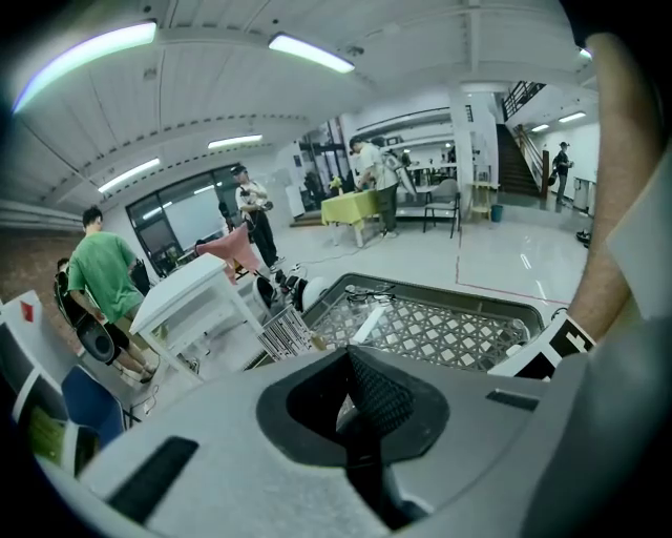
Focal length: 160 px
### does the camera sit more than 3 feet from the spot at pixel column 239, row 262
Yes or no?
Yes

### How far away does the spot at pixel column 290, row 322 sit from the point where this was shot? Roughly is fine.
1 foot

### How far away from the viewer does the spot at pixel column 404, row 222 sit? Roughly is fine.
10 feet

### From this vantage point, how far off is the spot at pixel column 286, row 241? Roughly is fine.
12 feet

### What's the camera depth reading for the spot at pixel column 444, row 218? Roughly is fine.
9 feet

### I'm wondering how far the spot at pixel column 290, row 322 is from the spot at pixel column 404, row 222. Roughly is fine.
10 feet

